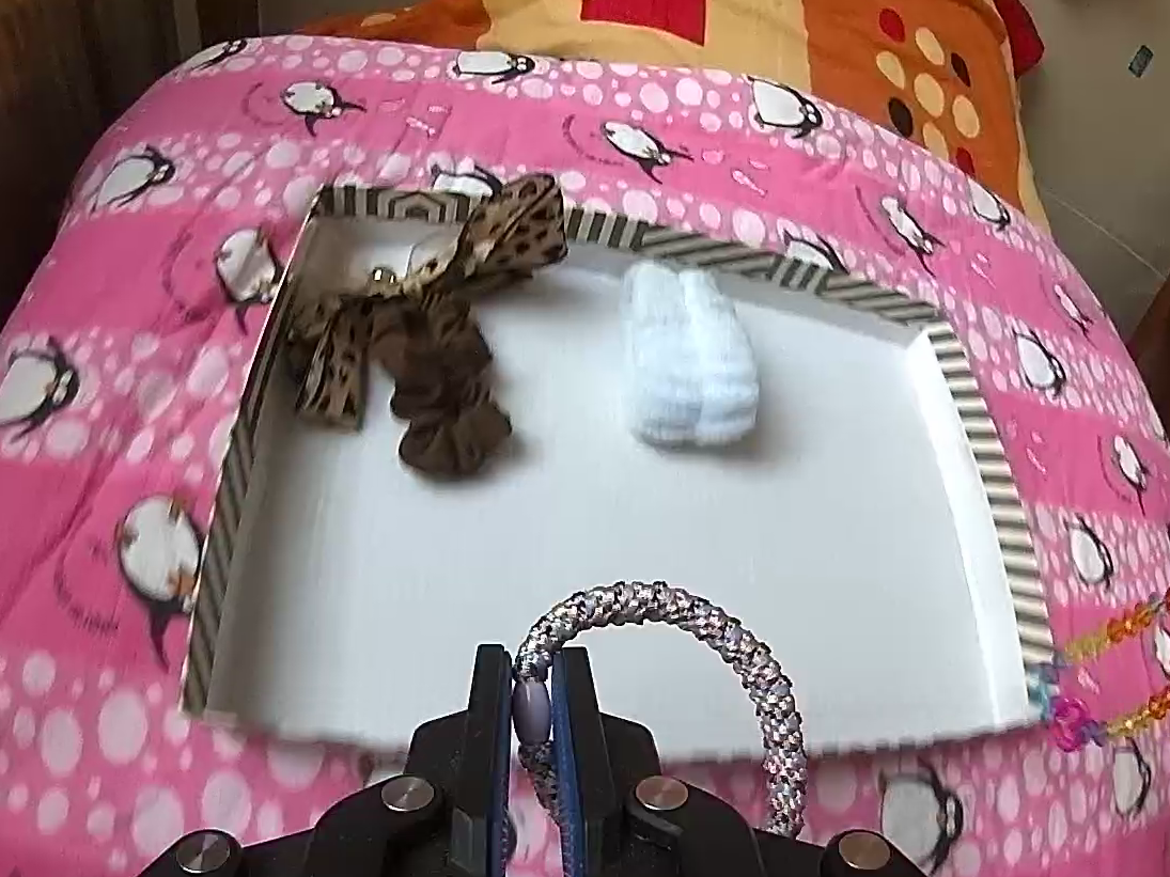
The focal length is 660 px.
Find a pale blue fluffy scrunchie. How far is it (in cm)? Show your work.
Position in the image: (689, 360)
Edge pixels: (624, 356), (754, 352)
Apparent size = √((754 − 624)² + (356 − 352)²) = 130 px
Real size ≈ 5.2 cm
Depth = focal length × real size / apparent size = 660 × 5.2 / 130 = 26.4 cm
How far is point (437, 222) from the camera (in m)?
0.275
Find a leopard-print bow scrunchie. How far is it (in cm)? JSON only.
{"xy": [417, 339], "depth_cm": 23.8}
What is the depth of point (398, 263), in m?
0.281
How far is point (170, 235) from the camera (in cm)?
25.7
